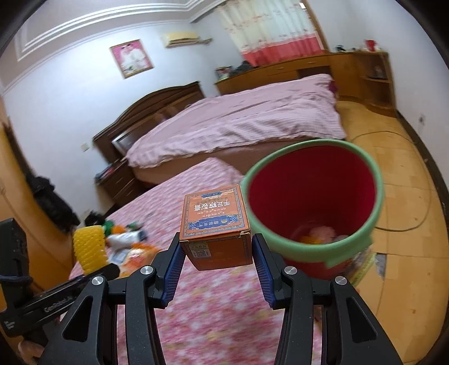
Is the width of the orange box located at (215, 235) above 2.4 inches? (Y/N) N
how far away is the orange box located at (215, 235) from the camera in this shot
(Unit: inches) The orange box located at (215, 235) sits about 4.0 inches away.
